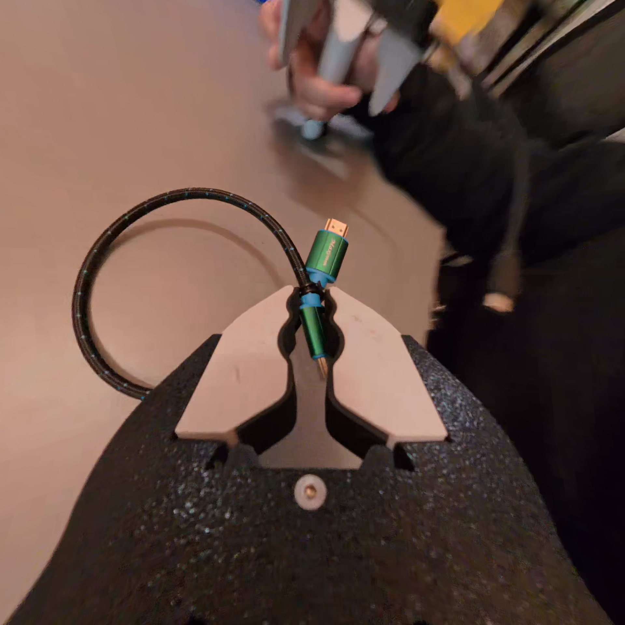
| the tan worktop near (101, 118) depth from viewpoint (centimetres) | 18.6 |
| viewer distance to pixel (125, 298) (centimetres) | 16.7 |
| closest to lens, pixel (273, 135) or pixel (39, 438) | pixel (39, 438) |
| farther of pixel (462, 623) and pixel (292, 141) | pixel (292, 141) |
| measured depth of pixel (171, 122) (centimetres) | 21.0 |
